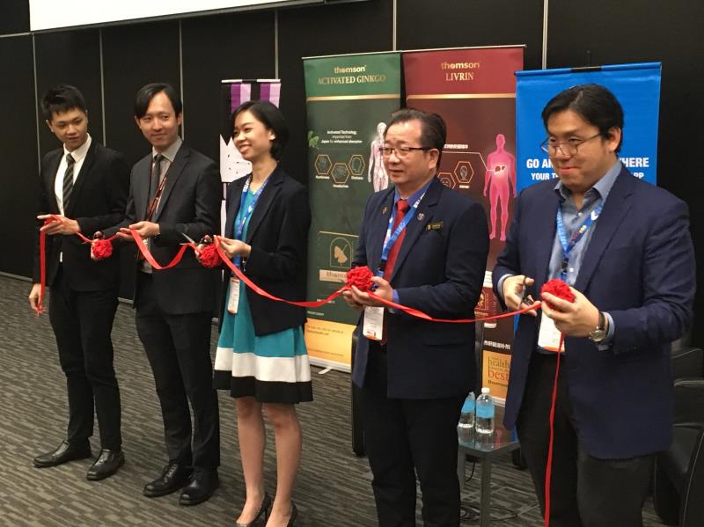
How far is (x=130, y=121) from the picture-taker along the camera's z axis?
24.7 feet

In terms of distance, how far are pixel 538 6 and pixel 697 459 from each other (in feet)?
9.67

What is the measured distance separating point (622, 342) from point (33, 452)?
10.4 feet

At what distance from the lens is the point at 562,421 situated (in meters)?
2.03

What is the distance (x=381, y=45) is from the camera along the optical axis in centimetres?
548

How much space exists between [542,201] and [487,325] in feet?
8.42

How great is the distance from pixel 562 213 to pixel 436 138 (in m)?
0.49

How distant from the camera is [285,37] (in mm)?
6102

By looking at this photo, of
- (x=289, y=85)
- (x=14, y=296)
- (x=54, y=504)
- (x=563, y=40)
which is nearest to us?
(x=54, y=504)

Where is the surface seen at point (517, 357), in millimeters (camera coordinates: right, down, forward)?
(419, 238, 2086)

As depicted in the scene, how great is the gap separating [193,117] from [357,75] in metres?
2.30

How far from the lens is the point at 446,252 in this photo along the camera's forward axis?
2373 millimetres

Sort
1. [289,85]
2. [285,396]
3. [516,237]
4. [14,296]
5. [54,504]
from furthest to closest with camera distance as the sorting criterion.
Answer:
[14,296], [289,85], [54,504], [285,396], [516,237]

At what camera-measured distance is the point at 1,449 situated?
13.3 feet

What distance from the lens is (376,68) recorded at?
16.4 ft

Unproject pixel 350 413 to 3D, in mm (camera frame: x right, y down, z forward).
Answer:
(-7, 848, 4680)

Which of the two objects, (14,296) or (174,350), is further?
(14,296)

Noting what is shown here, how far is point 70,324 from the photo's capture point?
3.65 m

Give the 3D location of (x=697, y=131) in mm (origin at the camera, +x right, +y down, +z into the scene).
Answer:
(1682, -643, 4023)

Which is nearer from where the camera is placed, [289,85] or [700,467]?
[700,467]

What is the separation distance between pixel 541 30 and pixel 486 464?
2.71 m

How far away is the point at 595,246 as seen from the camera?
1.91 metres

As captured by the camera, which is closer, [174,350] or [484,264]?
[484,264]
